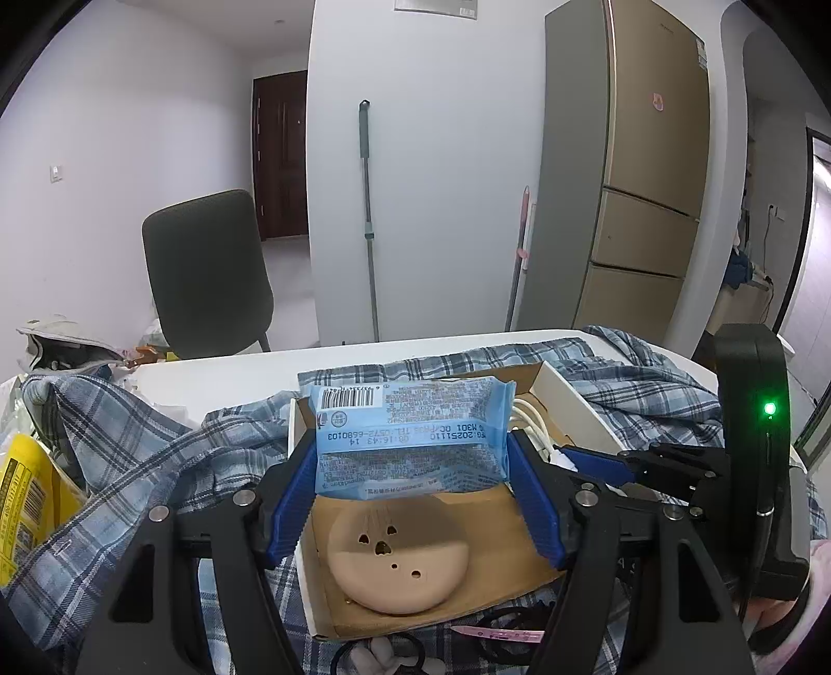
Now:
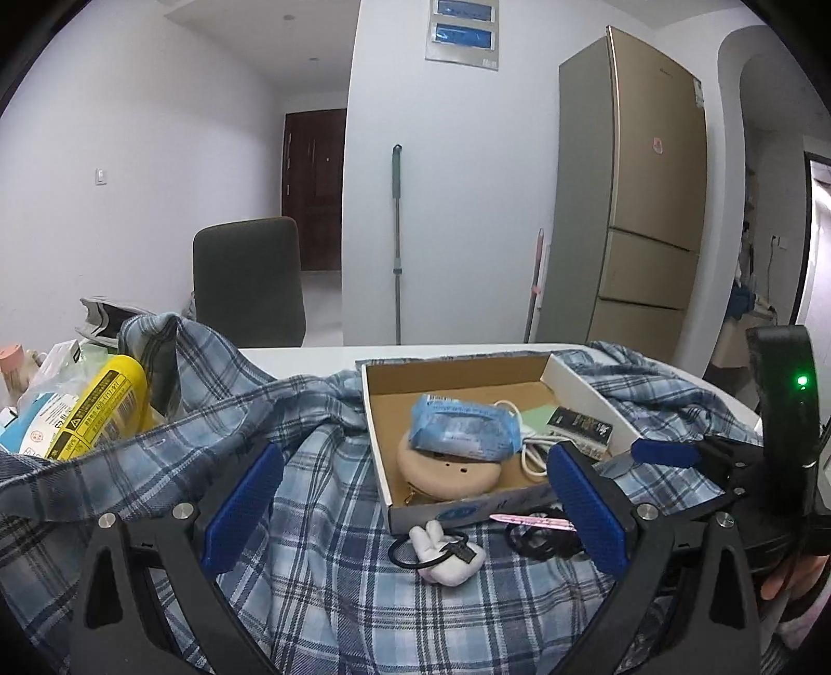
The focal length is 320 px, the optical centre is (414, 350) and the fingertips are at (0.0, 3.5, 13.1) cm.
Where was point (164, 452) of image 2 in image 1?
[74, 557]
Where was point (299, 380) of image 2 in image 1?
[215, 427]
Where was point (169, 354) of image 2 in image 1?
[62, 424]
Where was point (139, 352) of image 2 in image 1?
[38, 421]
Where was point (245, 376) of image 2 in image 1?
[151, 432]
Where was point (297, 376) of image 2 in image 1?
[213, 421]
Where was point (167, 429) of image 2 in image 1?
[70, 527]
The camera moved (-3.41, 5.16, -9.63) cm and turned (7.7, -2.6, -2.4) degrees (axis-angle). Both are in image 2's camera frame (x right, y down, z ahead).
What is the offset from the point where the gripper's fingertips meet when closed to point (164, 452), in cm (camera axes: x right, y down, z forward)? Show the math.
In image 1: (74, 557)
Lens distortion: too large to triangulate
Estimated depth ≈ 15.3 cm
Right of the camera ≈ -16.3 cm
Down from the camera ≈ 6.7 cm
From the fingertips = (right, down, depth) − fingertips = (-16.3, 6.7, 15.3) − (0.0, 3.5, 13.1) = (-16.3, 3.2, 2.2) cm
Between the fingers? no
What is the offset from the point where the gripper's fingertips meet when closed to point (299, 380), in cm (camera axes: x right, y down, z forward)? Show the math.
In image 1: (215, 427)
Lens distortion: too large to triangulate
Estimated depth ≈ 30.0 cm
Right of the camera ≈ -11.3 cm
Down from the camera ≈ 2.9 cm
From the fingertips = (right, down, depth) − fingertips = (-11.3, 2.9, 30.0) − (0.0, 3.5, 13.1) = (-11.3, -0.6, 16.9) cm
Between the fingers? no
